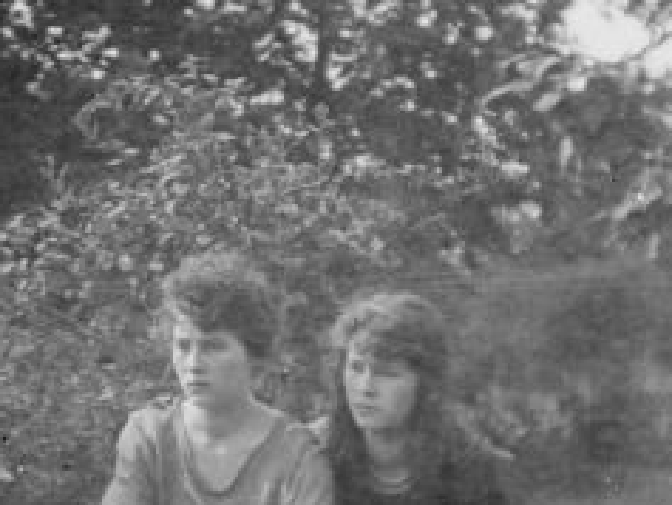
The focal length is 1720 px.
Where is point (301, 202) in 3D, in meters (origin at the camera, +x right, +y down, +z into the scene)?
(-0.08, -0.12, 4.10)

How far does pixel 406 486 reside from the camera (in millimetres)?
3485

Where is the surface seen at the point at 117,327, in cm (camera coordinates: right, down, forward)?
(-51, 18, 404)

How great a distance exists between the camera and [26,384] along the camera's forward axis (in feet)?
13.2

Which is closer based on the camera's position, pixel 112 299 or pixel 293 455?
pixel 293 455

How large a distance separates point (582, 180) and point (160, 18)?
3.38 ft

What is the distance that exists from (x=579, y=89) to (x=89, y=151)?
4.01 ft

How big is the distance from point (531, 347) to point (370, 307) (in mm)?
668

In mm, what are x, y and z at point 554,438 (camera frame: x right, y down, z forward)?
(499, 427, 4051)

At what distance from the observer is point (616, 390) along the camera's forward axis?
160 inches

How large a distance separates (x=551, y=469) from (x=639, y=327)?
380 millimetres

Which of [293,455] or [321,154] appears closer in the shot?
[293,455]

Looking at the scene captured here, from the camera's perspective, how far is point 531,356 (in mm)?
4018

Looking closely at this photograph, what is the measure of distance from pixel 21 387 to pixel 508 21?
4.59 ft

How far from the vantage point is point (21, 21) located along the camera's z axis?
3.95 metres

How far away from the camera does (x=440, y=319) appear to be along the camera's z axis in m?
3.57

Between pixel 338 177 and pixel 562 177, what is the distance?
1.71ft

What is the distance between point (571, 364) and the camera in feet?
13.1

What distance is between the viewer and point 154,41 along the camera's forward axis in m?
3.99

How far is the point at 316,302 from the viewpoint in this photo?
13.3 ft
